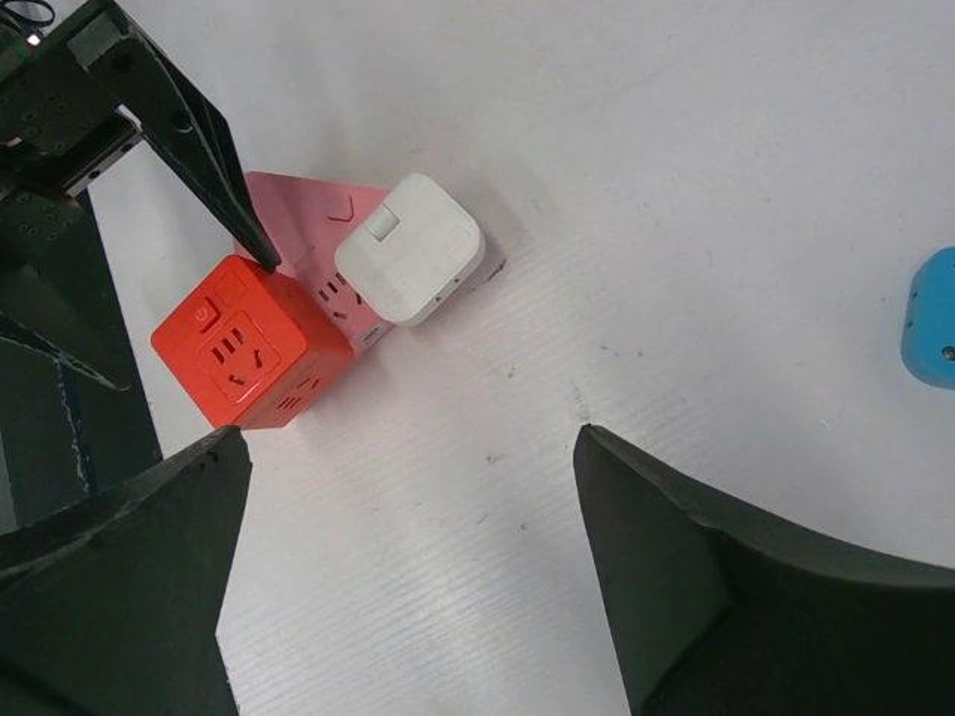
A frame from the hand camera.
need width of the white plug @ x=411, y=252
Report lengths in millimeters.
64 mm
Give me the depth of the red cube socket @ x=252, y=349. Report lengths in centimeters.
28.1 cm
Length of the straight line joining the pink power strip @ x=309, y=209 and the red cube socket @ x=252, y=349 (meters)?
0.091 m
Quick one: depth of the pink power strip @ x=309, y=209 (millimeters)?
332 mm
